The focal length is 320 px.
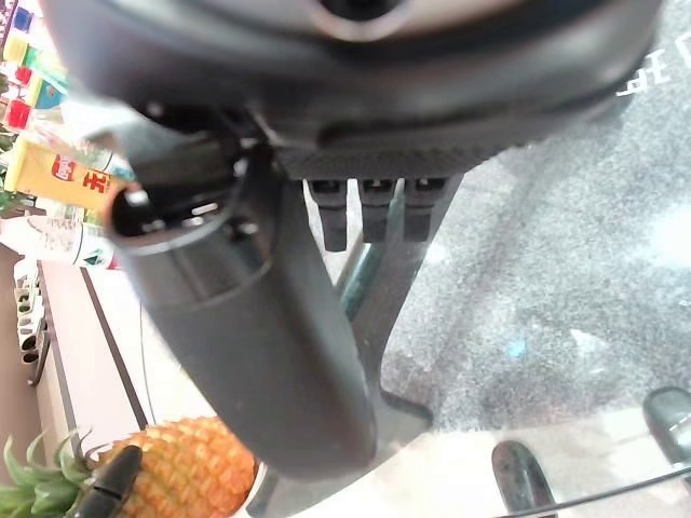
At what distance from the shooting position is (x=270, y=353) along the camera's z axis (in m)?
0.07

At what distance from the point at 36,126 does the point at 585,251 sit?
79.0 centimetres

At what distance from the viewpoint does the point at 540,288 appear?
0.58 meters

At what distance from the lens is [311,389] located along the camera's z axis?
7.4cm

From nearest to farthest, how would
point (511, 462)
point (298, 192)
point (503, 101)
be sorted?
point (503, 101), point (298, 192), point (511, 462)

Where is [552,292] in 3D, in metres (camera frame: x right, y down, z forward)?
(0.367, 0.040, 0.573)

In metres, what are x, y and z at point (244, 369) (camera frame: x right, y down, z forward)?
(-0.020, 0.020, 0.065)

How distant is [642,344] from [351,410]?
621 millimetres

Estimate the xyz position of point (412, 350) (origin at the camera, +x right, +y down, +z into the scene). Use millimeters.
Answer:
(149, 170, 695)

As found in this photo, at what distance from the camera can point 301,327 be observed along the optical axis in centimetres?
6.5

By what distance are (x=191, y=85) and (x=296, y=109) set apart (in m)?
0.01

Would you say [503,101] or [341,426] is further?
[341,426]

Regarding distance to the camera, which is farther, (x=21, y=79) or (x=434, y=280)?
(x=434, y=280)

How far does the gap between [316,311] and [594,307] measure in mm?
633

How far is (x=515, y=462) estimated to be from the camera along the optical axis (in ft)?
1.80

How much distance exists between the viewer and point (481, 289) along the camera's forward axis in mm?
637

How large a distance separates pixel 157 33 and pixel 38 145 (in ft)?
1.46

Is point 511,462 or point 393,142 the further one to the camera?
point 511,462

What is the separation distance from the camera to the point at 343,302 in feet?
0.91

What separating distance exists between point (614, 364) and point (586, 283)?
0.13 metres

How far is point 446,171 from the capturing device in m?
0.07

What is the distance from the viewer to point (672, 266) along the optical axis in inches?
19.41

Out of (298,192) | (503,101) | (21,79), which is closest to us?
(503,101)
